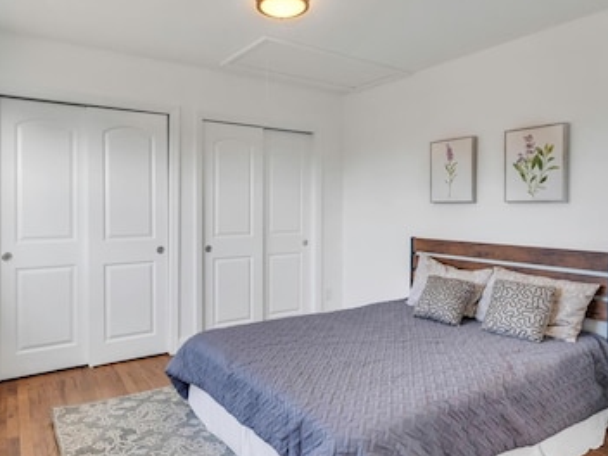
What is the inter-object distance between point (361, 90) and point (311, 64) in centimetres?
91

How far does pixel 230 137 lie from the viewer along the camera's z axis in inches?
164

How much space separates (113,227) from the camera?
363 cm

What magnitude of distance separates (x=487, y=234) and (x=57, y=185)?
124 inches

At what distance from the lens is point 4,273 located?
3.26 metres

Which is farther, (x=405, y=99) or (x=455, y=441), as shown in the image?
(x=405, y=99)

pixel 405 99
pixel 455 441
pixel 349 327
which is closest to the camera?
pixel 455 441

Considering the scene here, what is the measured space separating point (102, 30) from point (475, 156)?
9.12 feet

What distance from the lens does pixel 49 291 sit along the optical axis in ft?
11.3

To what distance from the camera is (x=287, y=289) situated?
4.66 meters

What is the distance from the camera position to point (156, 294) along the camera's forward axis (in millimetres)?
3870

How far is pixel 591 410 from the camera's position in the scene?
2533mm

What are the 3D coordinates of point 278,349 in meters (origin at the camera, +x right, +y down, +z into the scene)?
(-0.13, 0.62, 2.46)

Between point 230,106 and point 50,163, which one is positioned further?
point 230,106

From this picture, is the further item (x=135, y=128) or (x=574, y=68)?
(x=135, y=128)

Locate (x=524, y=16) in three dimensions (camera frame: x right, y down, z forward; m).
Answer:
(1.34, -1.29, 2.86)

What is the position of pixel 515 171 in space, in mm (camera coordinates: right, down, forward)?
(1442, -393, 3268)

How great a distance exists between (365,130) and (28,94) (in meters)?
2.86

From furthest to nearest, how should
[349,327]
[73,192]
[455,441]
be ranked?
[73,192]
[349,327]
[455,441]

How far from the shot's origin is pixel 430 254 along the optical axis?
3.88m

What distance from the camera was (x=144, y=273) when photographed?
380 cm

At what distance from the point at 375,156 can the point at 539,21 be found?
1820mm

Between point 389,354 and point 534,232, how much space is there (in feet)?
4.82
